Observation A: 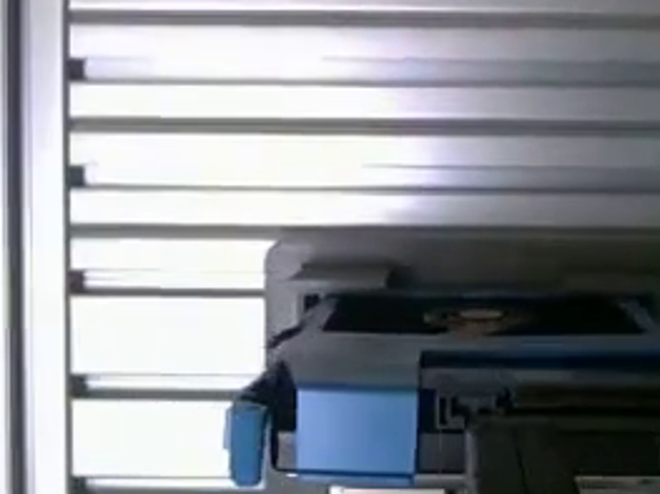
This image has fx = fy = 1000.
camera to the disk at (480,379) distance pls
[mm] The estimated depth of the disk at (480,379) from the camera is 227mm.
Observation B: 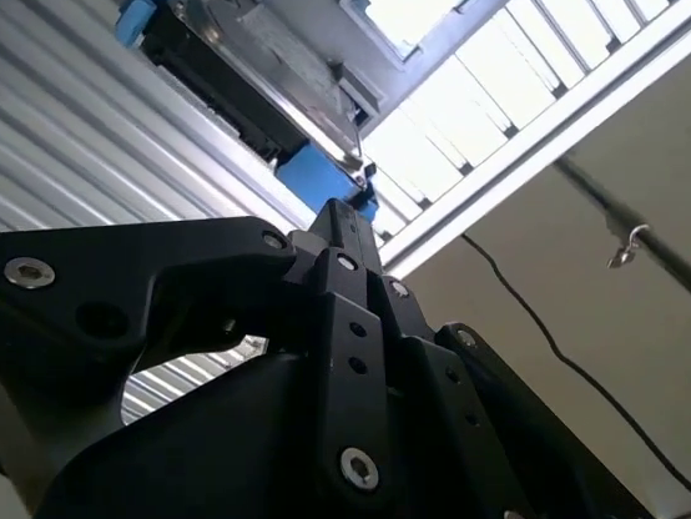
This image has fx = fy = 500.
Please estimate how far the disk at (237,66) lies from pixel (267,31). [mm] Straight-line distance, the disk at (237,66) to pixel (267,31): 75mm.
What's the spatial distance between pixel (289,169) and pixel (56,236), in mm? The direct distance between pixel (289,169) and pixel (56,236) works out to 119mm.
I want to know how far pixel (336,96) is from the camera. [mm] From where the picture was taken, pixel (336,96) is about 253mm away.
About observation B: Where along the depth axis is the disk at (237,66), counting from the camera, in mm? Looking through the camera, the disk at (237,66) is about 173mm away.
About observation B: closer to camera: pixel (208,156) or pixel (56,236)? The nearer to the camera, of pixel (208,156) and pixel (56,236), is pixel (56,236).
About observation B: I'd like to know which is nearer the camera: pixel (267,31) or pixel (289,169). Of the two, pixel (267,31) and pixel (289,169), the one nearest the camera is pixel (289,169).
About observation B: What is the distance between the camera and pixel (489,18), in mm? The distance from the camera to pixel (489,18) is 300mm.
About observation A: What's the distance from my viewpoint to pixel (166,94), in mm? Along the camera's viewing axis, pixel (166,94) is 376mm out.
